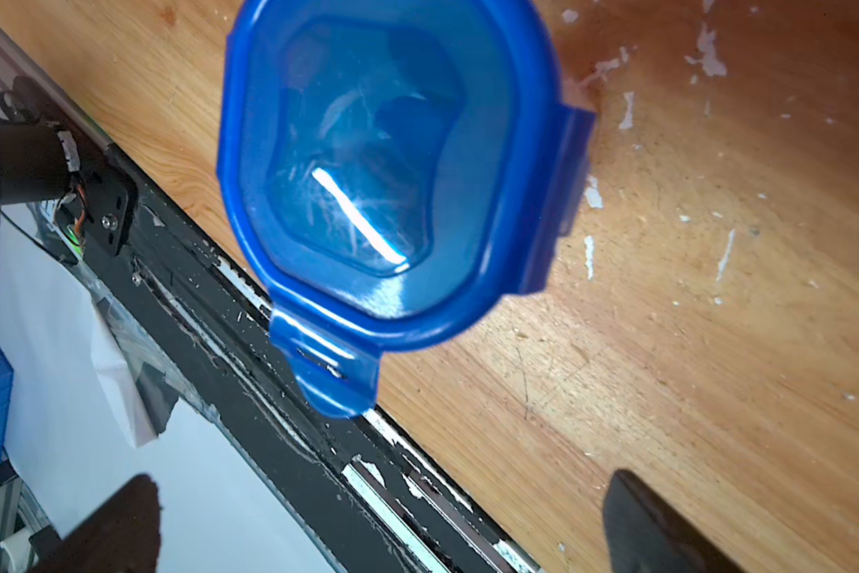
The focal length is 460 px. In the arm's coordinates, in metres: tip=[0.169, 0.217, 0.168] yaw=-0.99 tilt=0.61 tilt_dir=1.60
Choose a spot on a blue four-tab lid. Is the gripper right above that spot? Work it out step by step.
Blue four-tab lid: pixel (404, 162)
Going straight down, the gripper lands at: (548, 298)
Error right in the image ~ -0.002 m
Error up in the image ~ 0.064 m
Image right, in the arm's axes = (cos(yaw), sin(yaw)) = (cos(-0.99), sin(-0.99)) = (0.549, -0.836)
Image up, in the arm's axes = (-sin(yaw), cos(yaw)) = (0.836, 0.549)
Move = error right * image right + error up * image up = -0.002 * (0.549, -0.836) + 0.064 * (0.836, 0.549) = (0.052, 0.037) m
Goal = tip + move = (0.169, 0.217) + (0.052, 0.037) = (0.221, 0.254) m
Length of the move = sqrt(0.052**2 + 0.037**2) = 0.064 m
Lined up (within 0.02 m)? 0.064 >= 0.02, so no
